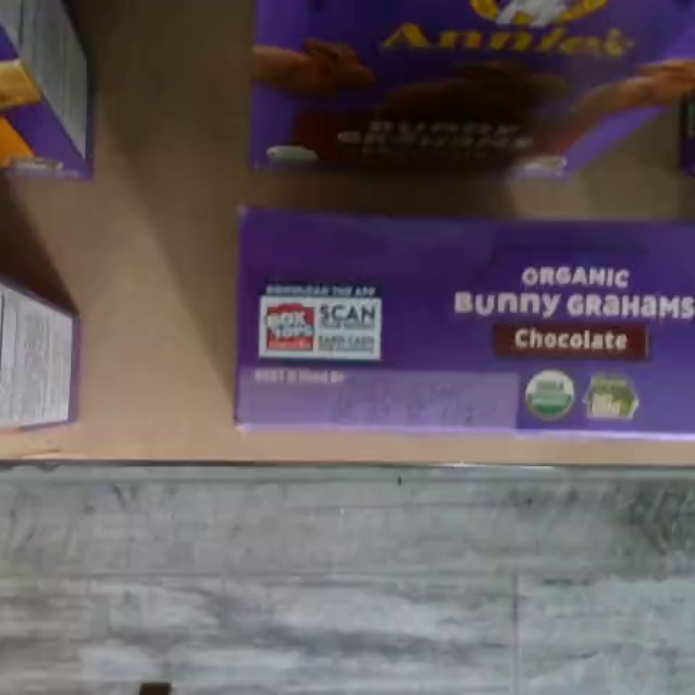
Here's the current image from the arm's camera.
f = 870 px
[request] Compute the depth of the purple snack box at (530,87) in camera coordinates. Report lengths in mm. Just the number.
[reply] 270
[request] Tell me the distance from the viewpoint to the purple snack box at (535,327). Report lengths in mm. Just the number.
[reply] 177
